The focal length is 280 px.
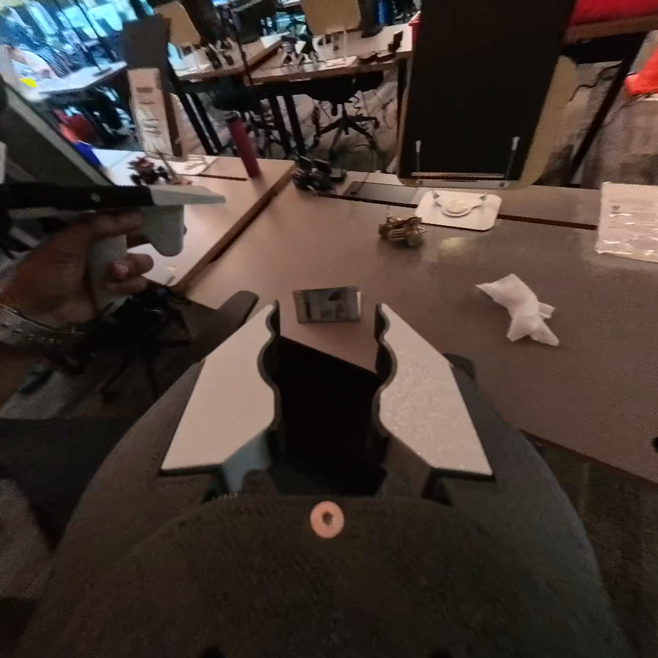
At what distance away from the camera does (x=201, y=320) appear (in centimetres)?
98.0

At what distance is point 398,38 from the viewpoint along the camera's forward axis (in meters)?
1.625

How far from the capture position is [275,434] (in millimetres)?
71

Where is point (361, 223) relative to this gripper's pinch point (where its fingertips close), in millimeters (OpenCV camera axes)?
(109, -334, 763)

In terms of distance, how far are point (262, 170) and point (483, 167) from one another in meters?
0.916

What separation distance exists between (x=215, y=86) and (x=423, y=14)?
2.441 m

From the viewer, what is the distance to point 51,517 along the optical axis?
0.286m

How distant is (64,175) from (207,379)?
0.895 m

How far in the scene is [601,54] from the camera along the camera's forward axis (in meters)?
1.293

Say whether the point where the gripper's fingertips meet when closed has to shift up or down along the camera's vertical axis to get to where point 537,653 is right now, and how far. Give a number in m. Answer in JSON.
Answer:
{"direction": "down", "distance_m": 0.058}

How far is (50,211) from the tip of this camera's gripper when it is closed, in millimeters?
224

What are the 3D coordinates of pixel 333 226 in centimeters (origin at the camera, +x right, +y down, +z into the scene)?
(1.5, -34.9, 94.0)

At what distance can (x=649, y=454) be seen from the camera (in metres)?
0.446

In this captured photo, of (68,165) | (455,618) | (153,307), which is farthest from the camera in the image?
(153,307)

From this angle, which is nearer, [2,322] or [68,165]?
[2,322]

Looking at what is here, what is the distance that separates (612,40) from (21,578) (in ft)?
11.567

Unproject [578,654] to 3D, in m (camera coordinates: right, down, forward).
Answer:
(0.033, 0.043, 0.037)

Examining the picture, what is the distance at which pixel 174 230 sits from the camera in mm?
255

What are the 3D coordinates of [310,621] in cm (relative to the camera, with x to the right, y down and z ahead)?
(-0.3, 4.1, 3.9)

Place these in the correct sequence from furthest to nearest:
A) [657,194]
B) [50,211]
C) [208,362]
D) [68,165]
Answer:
[657,194] → [68,165] → [50,211] → [208,362]

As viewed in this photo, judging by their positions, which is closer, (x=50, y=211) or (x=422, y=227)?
(x=50, y=211)

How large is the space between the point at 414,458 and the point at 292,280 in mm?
802

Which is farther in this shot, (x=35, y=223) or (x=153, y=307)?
(x=153, y=307)

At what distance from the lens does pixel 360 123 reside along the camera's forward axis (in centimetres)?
283.0

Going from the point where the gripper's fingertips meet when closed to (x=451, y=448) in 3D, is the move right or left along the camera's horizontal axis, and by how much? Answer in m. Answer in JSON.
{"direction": "right", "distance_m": 0.029}

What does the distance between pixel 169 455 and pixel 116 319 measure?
1.632 metres

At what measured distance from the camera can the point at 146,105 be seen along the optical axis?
1185 mm
